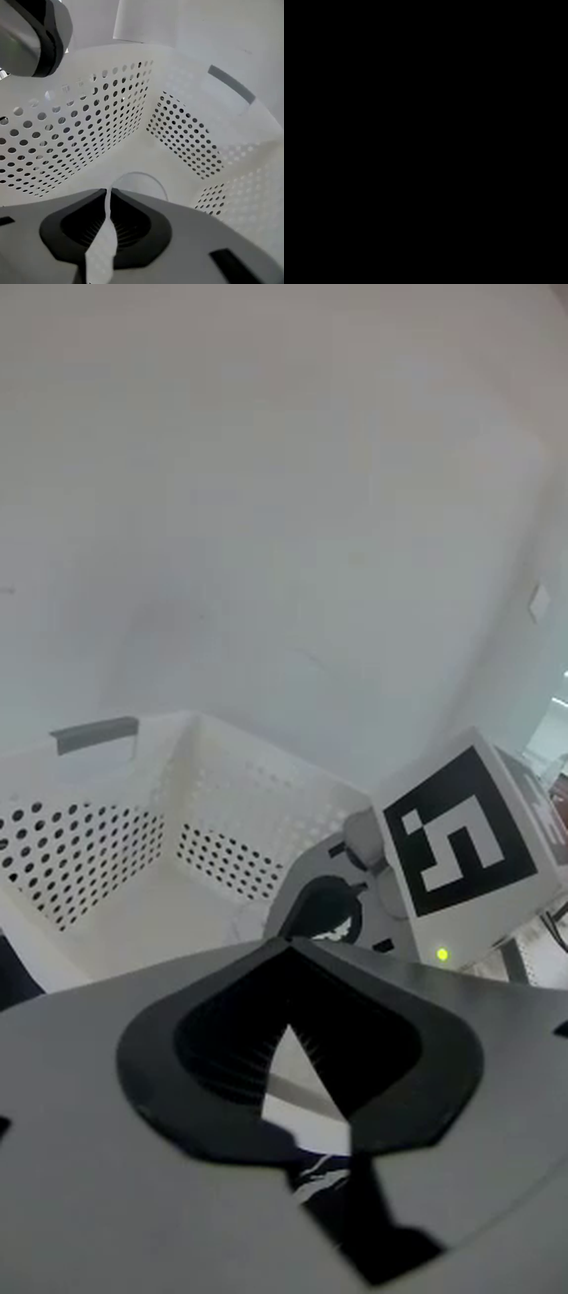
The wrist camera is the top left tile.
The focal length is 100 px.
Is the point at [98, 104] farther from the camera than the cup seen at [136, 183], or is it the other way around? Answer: The cup seen at [136, 183] is farther.
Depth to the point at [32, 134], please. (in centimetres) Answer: Roughly 6.9 cm.
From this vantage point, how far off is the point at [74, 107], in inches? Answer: 3.7 in, roughly.
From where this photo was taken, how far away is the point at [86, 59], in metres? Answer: Looks like 0.074 m.
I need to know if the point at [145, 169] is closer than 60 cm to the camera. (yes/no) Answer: yes
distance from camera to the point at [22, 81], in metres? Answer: Estimated at 0.039 m.
